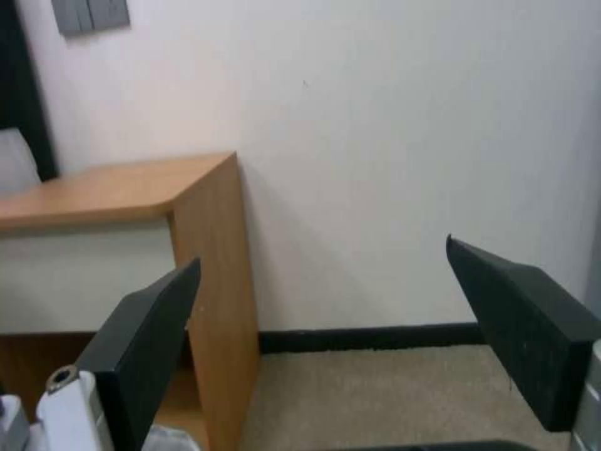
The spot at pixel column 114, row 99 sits seventy-three centimetres from the camera.
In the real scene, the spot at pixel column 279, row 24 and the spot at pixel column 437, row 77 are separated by thirty-five centimetres, point to point.
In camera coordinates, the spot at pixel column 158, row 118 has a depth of seventy-three centimetres.
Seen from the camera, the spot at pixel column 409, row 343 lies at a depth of eighty-one centimetres.
